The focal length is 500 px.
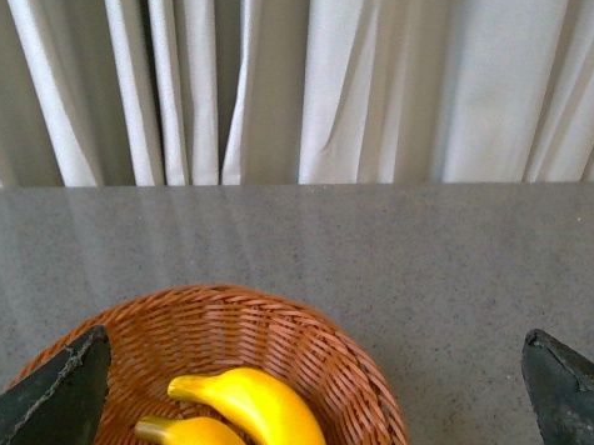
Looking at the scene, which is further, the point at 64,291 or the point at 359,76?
the point at 359,76

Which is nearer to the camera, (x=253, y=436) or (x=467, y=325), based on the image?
(x=253, y=436)

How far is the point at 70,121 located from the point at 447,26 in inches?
17.82

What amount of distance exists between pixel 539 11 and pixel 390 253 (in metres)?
0.29

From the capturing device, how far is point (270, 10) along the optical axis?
21.43 inches

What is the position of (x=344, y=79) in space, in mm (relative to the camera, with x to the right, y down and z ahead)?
(52, -159, 558)

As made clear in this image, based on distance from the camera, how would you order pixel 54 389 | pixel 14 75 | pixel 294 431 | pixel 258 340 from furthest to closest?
pixel 14 75 > pixel 258 340 > pixel 294 431 > pixel 54 389

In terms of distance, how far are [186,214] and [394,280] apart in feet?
0.84

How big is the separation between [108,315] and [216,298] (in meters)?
0.08

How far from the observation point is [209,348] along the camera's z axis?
0.37 metres

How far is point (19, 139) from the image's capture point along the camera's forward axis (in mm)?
647

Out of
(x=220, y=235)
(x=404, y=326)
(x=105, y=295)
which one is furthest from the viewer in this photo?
(x=220, y=235)

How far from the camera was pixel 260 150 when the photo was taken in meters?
0.64

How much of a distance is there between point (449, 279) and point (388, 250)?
0.07 meters

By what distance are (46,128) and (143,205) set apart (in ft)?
0.57

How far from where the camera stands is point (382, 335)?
0.42m

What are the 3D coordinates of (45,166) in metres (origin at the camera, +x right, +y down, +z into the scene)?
(-0.345, -0.076, 0.667)

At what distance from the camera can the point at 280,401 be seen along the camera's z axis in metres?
0.30

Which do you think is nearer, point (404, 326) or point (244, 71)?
point (404, 326)

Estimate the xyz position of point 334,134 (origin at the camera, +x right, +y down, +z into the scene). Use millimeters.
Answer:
(45, -106, 603)

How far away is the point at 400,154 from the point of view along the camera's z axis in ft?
2.08

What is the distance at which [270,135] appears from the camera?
0.64 metres

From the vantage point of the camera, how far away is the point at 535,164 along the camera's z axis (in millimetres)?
636
